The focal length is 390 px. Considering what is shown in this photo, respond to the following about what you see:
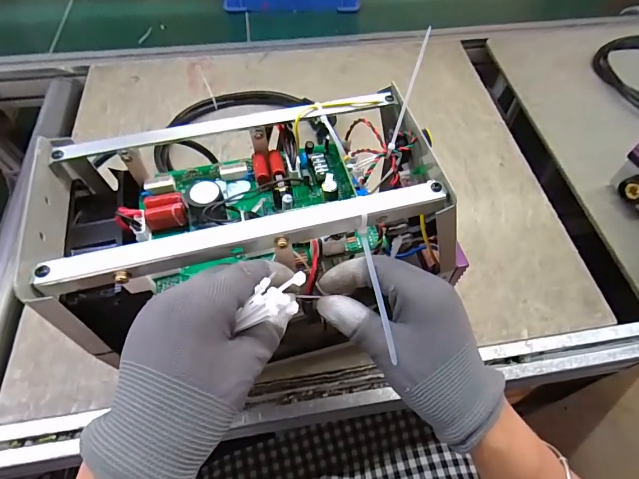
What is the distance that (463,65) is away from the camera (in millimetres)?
714

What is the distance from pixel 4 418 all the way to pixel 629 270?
0.738 meters

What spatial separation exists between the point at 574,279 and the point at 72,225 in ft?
1.771

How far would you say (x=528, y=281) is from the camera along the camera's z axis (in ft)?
1.575

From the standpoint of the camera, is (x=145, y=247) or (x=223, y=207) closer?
(x=145, y=247)

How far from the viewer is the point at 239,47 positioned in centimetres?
76.4

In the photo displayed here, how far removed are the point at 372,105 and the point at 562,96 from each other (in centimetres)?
56.0

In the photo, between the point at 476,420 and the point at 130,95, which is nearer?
the point at 476,420

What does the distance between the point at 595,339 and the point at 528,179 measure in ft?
0.806

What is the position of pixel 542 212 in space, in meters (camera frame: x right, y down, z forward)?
(0.320, -0.039, 0.541)

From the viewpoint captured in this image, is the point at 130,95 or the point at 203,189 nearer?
the point at 203,189

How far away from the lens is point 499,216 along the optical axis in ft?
1.760

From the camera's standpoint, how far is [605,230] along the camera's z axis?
51.9cm

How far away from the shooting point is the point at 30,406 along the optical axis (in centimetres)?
42.1

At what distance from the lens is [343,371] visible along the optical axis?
432mm

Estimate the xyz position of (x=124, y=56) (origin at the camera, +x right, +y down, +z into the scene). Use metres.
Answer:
(-0.358, -0.338, 0.746)

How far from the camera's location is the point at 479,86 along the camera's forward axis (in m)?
0.682

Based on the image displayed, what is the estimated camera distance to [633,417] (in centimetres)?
47.5

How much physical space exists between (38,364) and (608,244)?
2.356ft

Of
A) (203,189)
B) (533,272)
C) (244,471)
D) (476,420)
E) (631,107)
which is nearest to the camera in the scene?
(476,420)

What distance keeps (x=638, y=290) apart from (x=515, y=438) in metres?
0.366

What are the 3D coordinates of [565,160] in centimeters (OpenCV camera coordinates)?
(38.6, -12.3, 58.8)

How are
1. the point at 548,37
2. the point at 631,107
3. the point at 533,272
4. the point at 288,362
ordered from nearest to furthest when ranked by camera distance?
the point at 288,362 < the point at 533,272 < the point at 631,107 < the point at 548,37
